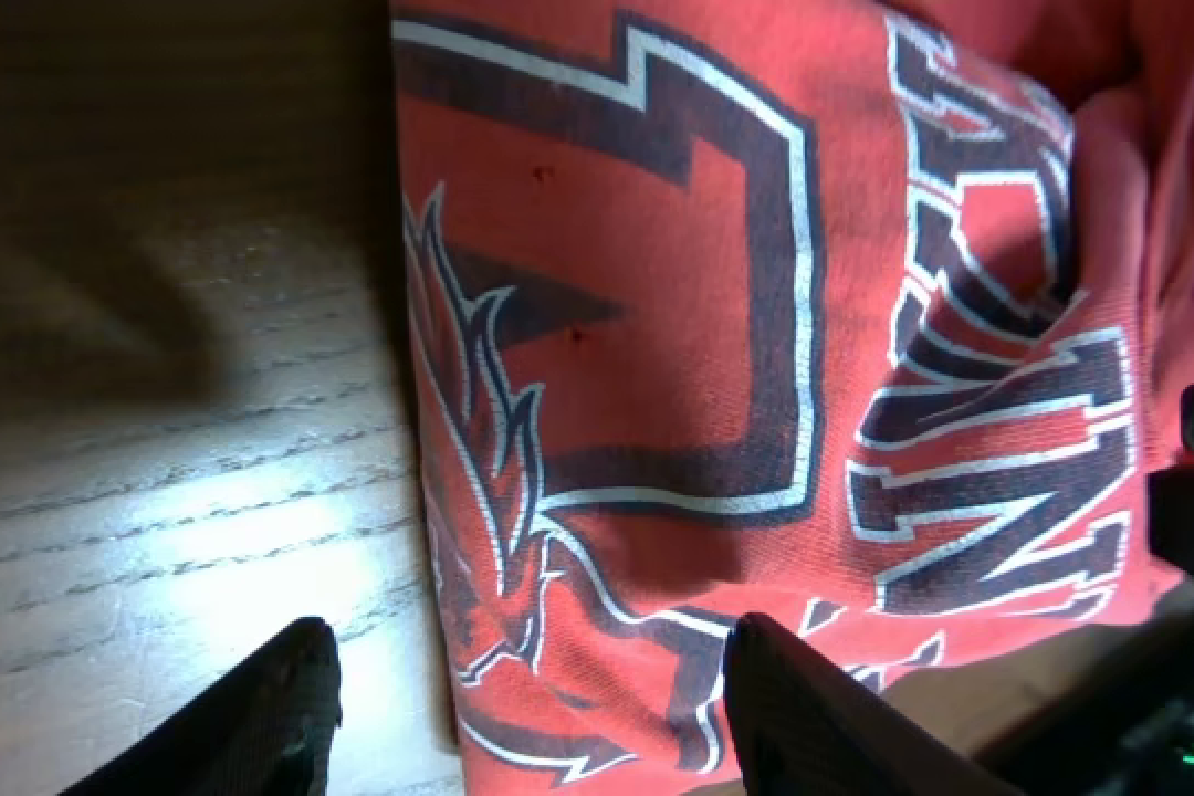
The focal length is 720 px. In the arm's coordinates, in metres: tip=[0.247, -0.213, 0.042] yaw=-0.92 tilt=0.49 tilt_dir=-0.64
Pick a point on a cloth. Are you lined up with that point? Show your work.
Cloth: pixel (821, 239)
Going straight down, the gripper lands at: (467, 576)
Offset right in the image: about 0.045 m
Offset up in the image: about 0.052 m
Image right, in the arm's axes = (cos(yaw), sin(yaw)) = (cos(-0.92), sin(-0.92)) = (0.606, -0.796)
Image up, in the arm's axes = (-sin(yaw), cos(yaw)) = (0.796, 0.606)
Move = offset right * image right + offset up * image up = 0.045 * (0.606, -0.796) + 0.052 * (0.796, 0.606) = (0.069, -0.004) m
Goal = tip + move = (0.247, -0.213) + (0.069, -0.004) = (0.316, -0.217) m
Distance to move = sqrt(0.069^2 + (-0.004)^2) = 0.069 m
Lined up (within 0.02 m)? 0.069 >= 0.02, so no
